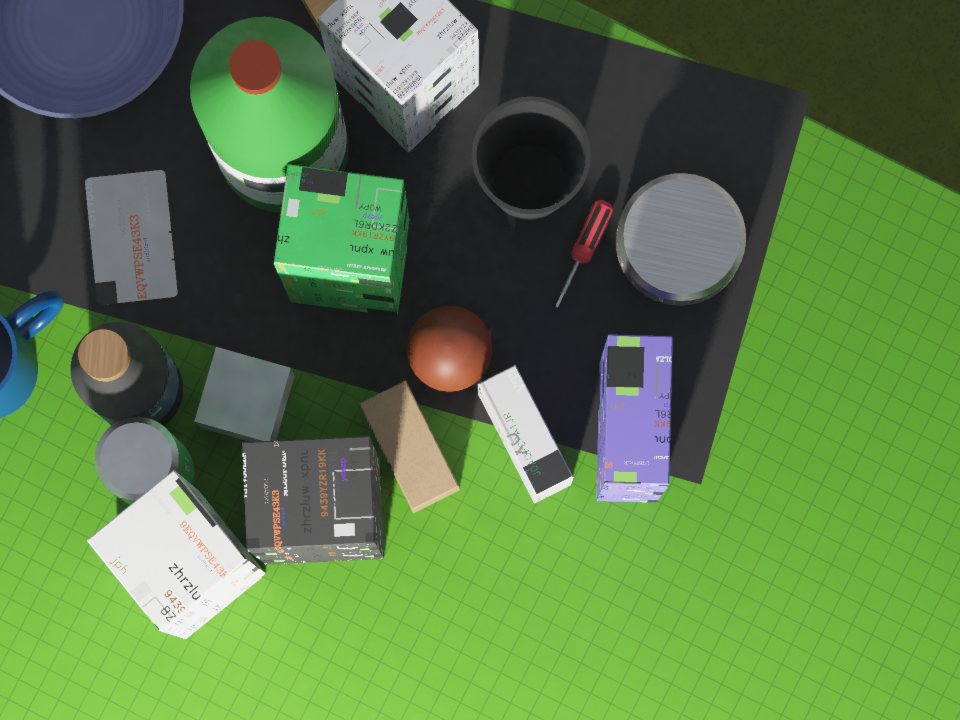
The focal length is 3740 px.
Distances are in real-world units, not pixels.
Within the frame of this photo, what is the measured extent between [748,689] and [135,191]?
0.525m

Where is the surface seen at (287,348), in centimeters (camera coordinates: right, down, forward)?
(-12.8, -0.8, 248.8)

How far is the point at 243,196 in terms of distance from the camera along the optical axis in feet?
8.124

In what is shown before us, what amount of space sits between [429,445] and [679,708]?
0.240 meters

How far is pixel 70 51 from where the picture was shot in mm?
2505

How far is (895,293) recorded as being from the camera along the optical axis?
2492 mm

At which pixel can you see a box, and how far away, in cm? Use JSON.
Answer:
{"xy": [313, 500], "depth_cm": 227.6}

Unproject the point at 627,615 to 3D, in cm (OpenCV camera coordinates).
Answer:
(9.8, 16.9, 247.1)

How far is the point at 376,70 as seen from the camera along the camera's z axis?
2306 millimetres

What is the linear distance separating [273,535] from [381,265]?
0.582 ft

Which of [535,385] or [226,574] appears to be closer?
[226,574]

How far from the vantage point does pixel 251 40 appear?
7.198ft

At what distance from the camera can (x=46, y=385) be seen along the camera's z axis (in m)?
2.486

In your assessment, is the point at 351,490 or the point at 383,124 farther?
the point at 383,124

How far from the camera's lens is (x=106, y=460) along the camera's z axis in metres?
2.347

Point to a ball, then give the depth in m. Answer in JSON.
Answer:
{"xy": [449, 348], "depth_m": 2.432}

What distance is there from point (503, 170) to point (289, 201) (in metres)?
0.248

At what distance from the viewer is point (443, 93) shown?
2.409 meters
